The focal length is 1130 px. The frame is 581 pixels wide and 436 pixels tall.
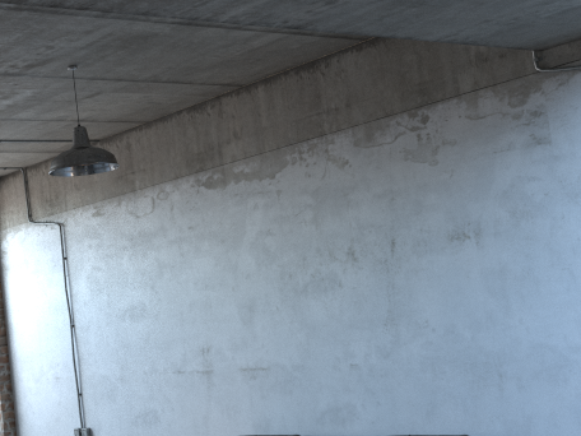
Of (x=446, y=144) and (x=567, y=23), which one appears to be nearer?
(x=567, y=23)

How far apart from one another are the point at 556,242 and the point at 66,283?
5.77 metres

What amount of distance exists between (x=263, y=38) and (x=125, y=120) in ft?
8.67

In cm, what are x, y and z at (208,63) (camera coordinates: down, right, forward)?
(-116, -61, 842)

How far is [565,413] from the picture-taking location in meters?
7.37

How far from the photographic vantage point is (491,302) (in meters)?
7.73

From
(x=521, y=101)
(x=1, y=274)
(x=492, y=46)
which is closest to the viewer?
(x=492, y=46)

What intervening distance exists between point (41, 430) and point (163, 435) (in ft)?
7.26

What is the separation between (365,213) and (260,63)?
1399 millimetres

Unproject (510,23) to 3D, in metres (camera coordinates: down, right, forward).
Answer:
(-1.09, 1.22, 6.49)

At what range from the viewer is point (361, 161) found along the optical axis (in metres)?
8.52

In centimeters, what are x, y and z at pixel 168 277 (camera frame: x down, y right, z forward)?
(54, -111, 1027)

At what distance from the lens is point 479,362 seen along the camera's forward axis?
308 inches

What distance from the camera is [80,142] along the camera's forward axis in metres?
7.80

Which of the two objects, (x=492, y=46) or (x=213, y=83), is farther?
(x=213, y=83)

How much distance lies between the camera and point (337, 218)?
872cm

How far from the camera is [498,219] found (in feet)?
25.1

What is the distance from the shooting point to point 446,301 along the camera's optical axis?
26.3ft

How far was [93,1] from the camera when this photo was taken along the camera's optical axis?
4.89 meters

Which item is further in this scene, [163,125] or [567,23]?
[163,125]

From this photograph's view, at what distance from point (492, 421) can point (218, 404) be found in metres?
2.86

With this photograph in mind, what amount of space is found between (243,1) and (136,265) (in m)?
5.70

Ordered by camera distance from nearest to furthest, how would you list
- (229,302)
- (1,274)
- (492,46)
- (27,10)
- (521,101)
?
(27,10)
(492,46)
(521,101)
(229,302)
(1,274)
